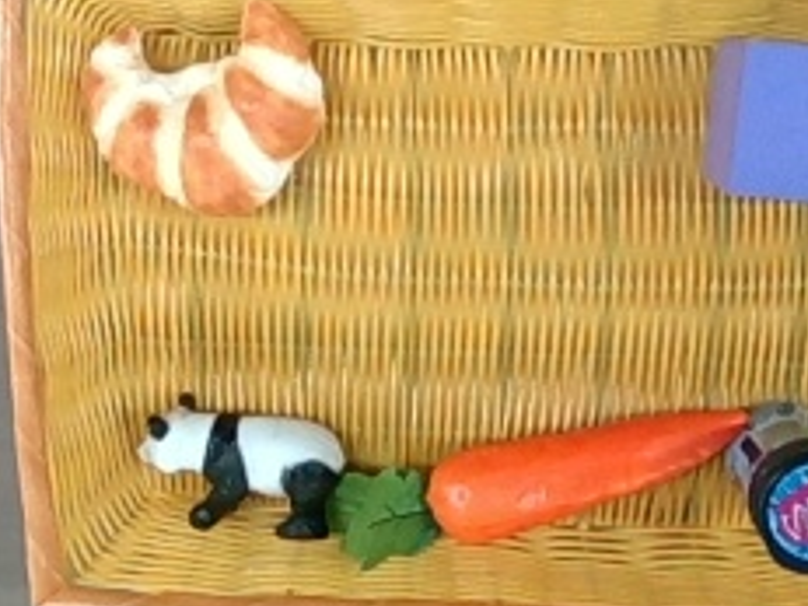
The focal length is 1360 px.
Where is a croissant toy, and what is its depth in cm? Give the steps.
Pixel: (211, 134)
Endpoints: (96, 141), (321, 90)
Apparent span = √((321 - 96)² + (141 - 90)²) = 231 px
True span ≈ 9.7 cm
Depth = focal length × true span / apparent span = 1360 × 9.7 / 231 = 57.1 cm
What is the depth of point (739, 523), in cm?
60.9
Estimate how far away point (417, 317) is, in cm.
61.0
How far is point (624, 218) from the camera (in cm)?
60.0
